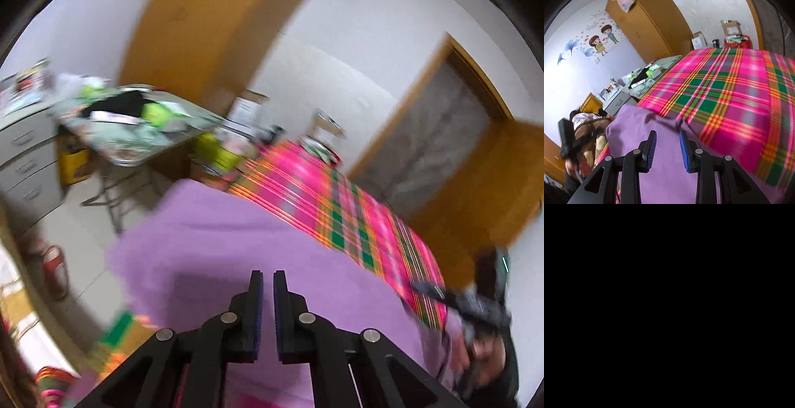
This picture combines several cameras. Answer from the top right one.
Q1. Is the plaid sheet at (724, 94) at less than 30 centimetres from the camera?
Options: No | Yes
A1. Yes

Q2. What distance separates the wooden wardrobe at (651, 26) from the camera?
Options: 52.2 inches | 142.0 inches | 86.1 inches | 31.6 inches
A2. 31.6 inches

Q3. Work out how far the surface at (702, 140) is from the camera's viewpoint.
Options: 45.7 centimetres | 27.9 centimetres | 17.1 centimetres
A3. 17.1 centimetres

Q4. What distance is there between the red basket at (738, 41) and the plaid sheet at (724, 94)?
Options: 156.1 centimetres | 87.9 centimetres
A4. 87.9 centimetres

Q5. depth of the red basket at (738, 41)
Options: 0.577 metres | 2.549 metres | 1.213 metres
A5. 0.577 metres

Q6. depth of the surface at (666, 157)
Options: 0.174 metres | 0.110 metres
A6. 0.174 metres

